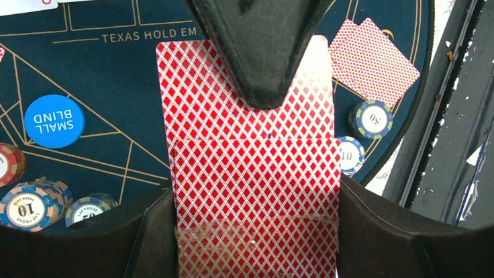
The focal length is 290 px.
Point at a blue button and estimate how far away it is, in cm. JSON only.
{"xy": [55, 122], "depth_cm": 26.5}
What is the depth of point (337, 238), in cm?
11.6
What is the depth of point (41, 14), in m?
0.269
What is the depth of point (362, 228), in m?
0.089
